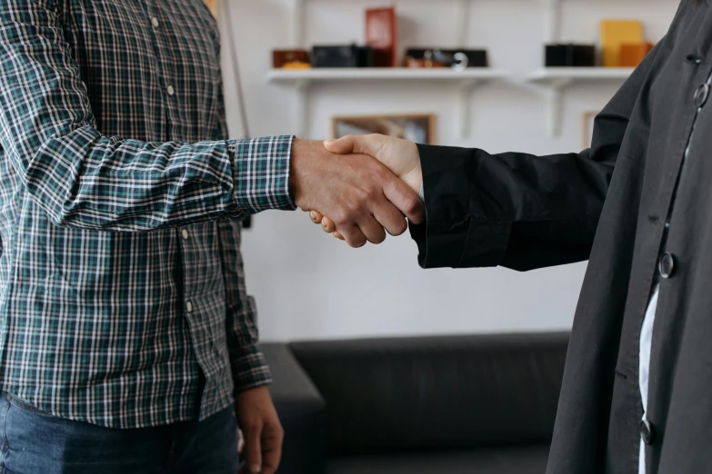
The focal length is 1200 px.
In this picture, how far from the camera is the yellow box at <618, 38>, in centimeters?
Roughly 279.3 centimeters.
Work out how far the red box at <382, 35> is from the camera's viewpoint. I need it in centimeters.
Roughly 268.9 centimeters from the viewpoint.
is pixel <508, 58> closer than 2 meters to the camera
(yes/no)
No
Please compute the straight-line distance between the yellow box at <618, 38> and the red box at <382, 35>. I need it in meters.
They're about 0.563 meters apart.
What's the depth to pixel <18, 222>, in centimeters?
About 167.6 centimeters.
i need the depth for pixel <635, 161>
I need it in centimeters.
Roughly 152.6 centimeters from the viewpoint.
